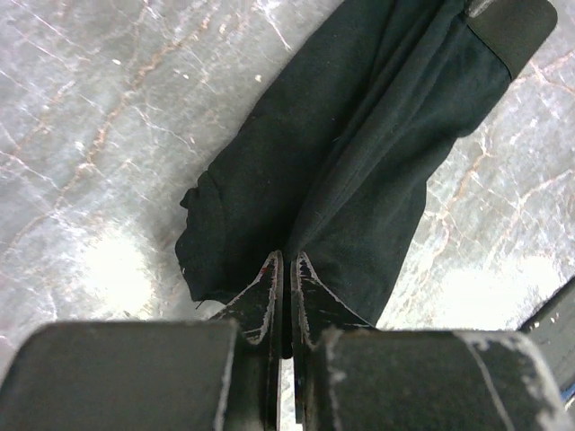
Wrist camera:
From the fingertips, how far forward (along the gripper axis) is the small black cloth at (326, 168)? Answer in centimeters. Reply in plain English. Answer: To be level with the small black cloth at (326, 168), the gripper must still advance 4.6 cm.
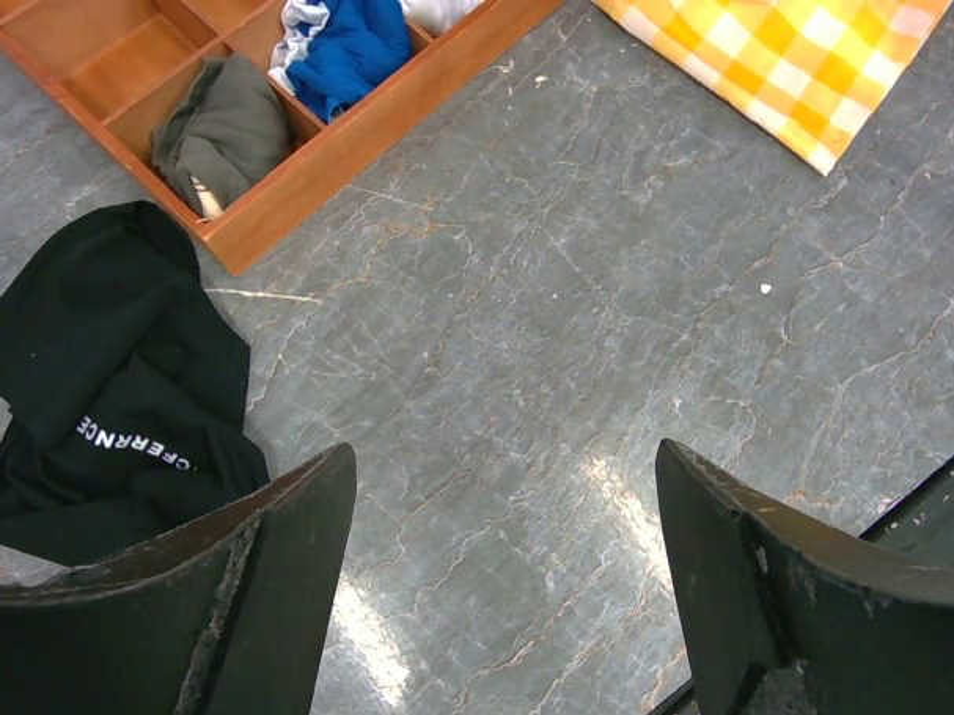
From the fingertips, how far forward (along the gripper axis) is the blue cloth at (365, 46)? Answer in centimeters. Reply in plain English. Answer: To be level with the blue cloth at (365, 46), the gripper must still advance 28.5 cm.
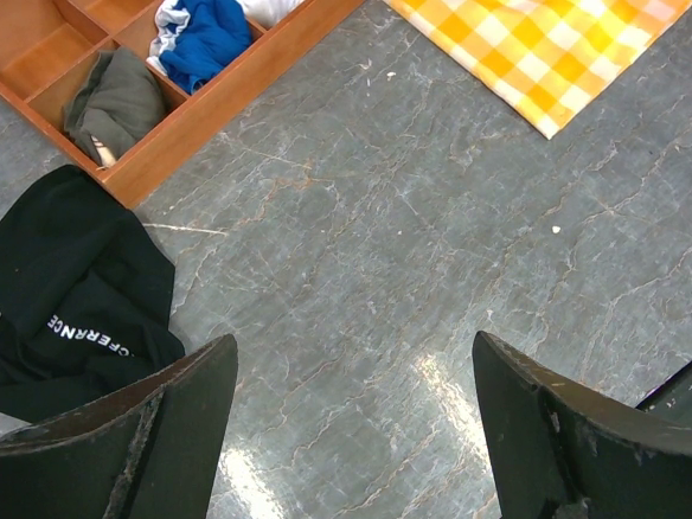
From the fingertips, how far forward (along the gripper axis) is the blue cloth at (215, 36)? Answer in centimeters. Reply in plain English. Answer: To be level with the blue cloth at (215, 36), the gripper must still advance 29.8 cm.
